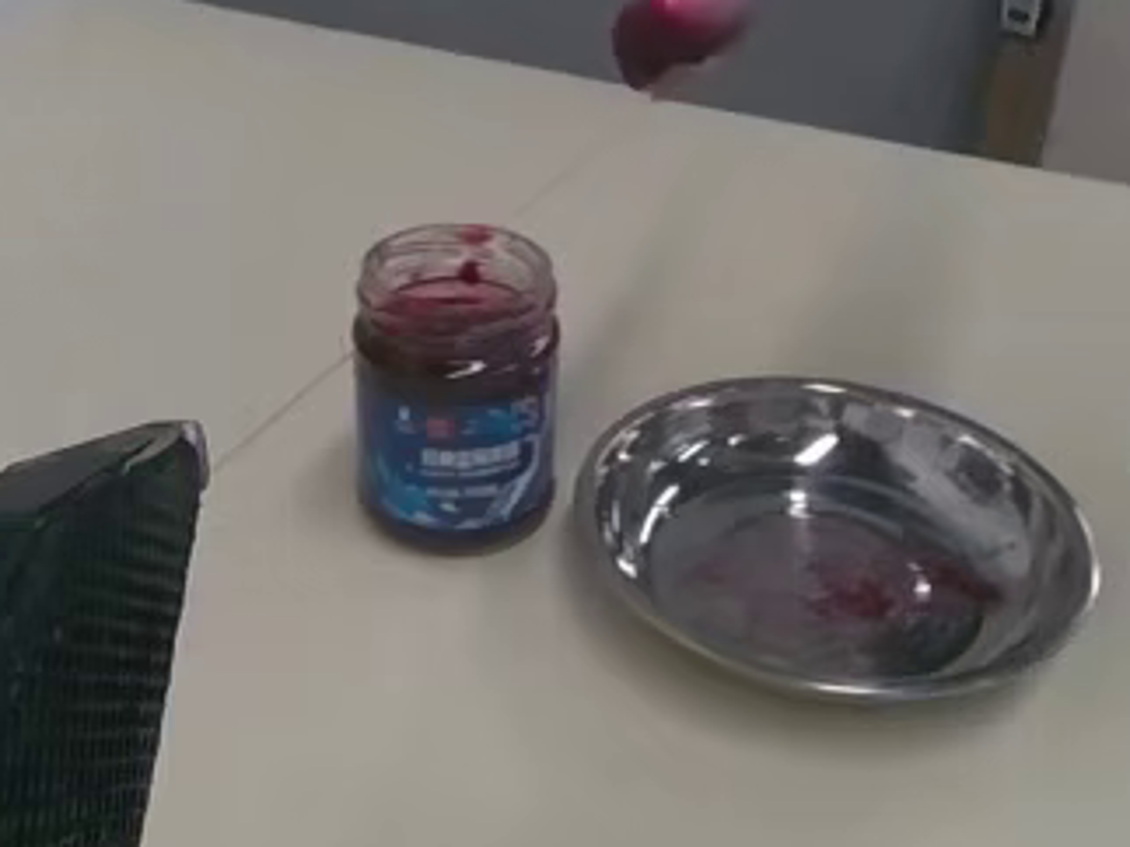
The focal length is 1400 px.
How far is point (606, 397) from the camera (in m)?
0.464
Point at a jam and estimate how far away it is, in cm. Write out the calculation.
Position in the image: (453, 334)
Opposite edges: (456, 229), (456, 547)
Size in the image = 547 - 229 = 318 px
True size ≈ 8.6 cm
Depth = focal length × true size / size in the image = 1400 × 8.6 / 318 = 37.9 cm
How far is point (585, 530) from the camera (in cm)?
36.8
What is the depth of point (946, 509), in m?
0.388
